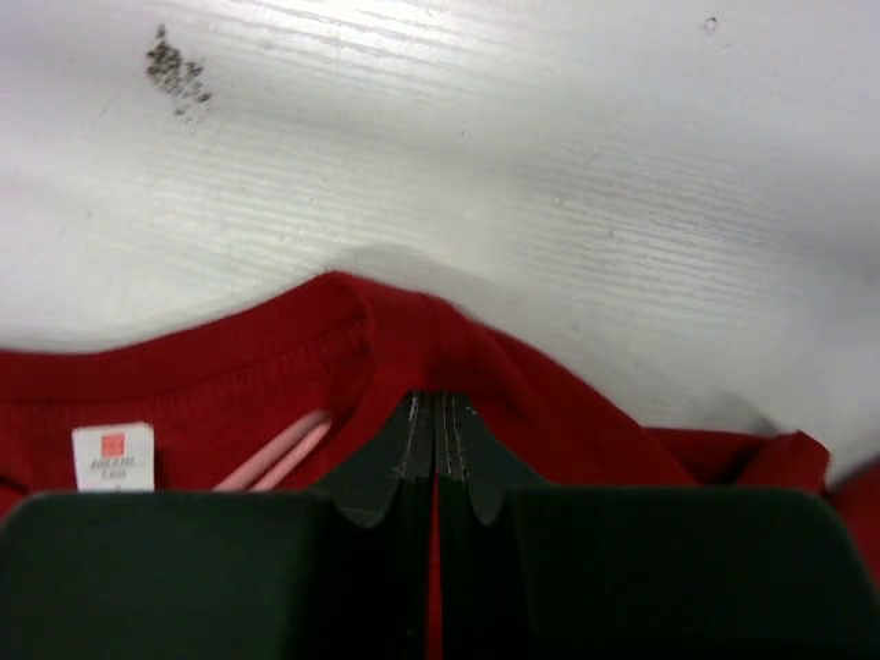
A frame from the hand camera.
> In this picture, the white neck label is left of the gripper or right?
Left.
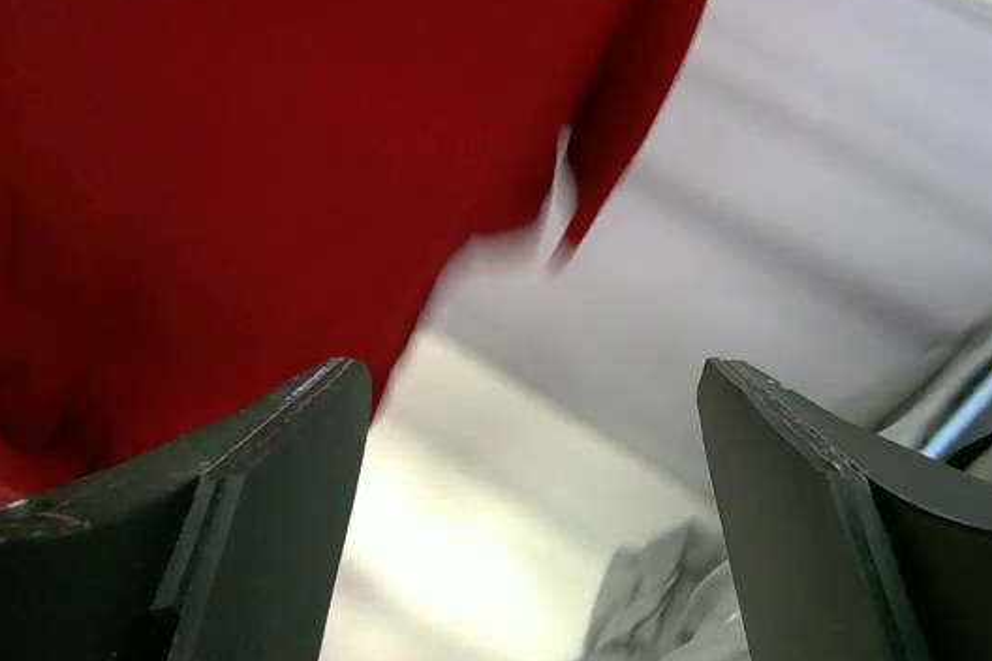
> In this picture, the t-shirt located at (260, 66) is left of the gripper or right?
Left.
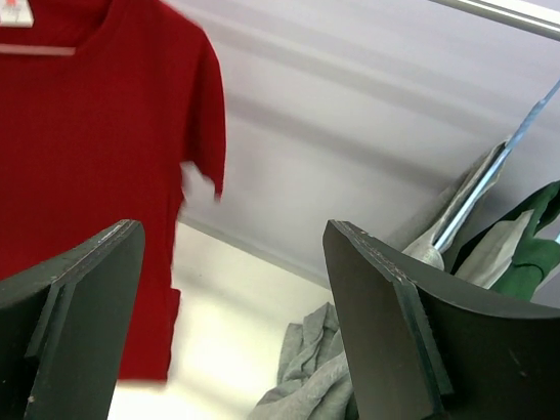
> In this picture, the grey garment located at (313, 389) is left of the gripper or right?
Right.
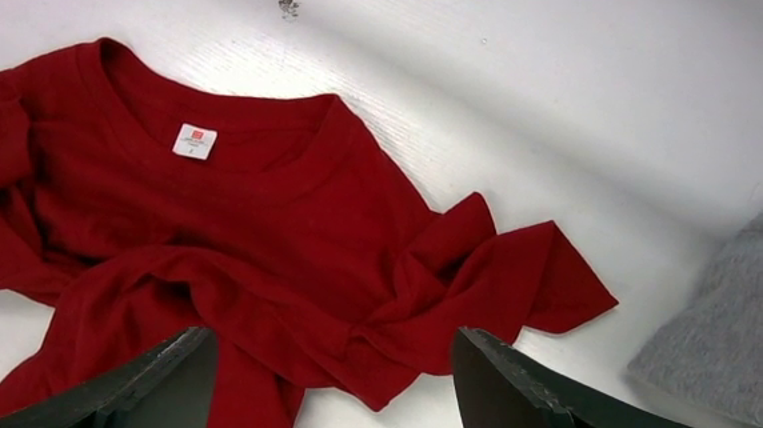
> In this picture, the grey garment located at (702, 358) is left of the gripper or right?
Right.
